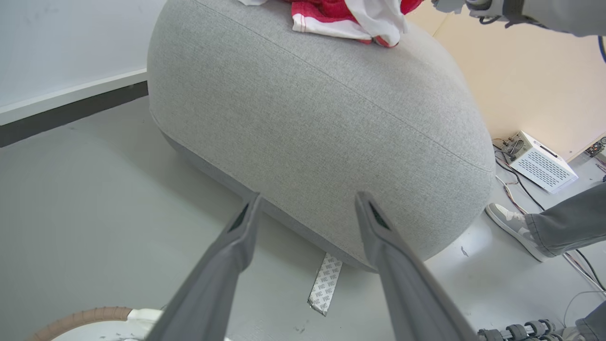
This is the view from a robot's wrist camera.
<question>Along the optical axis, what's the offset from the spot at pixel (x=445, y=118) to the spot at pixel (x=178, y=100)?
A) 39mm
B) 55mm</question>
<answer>B) 55mm</answer>
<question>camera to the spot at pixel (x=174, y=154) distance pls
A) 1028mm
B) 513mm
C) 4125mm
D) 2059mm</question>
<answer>B) 513mm</answer>
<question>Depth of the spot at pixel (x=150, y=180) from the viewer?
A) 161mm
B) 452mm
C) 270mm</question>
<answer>B) 452mm</answer>
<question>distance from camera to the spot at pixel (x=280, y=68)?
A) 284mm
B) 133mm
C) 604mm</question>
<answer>A) 284mm</answer>
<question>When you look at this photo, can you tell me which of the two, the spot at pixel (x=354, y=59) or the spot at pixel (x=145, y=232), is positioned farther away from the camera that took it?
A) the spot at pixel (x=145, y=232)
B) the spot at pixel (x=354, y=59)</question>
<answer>A) the spot at pixel (x=145, y=232)</answer>
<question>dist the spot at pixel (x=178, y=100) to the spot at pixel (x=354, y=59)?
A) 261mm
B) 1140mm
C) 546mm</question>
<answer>A) 261mm</answer>
